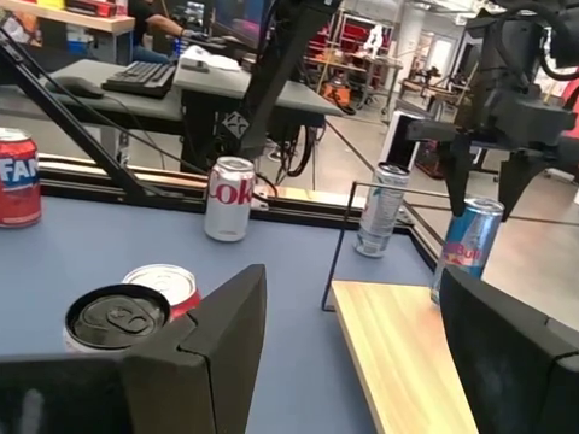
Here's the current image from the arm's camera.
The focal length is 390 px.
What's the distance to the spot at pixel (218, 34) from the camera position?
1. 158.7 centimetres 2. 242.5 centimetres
1
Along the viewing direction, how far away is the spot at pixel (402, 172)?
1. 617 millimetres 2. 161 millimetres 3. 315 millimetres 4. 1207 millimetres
1
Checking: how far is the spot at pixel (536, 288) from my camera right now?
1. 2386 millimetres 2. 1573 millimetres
1
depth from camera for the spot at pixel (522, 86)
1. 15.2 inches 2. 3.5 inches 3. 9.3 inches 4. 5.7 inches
1
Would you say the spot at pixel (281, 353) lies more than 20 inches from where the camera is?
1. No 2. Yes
1
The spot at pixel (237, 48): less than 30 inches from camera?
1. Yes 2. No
2
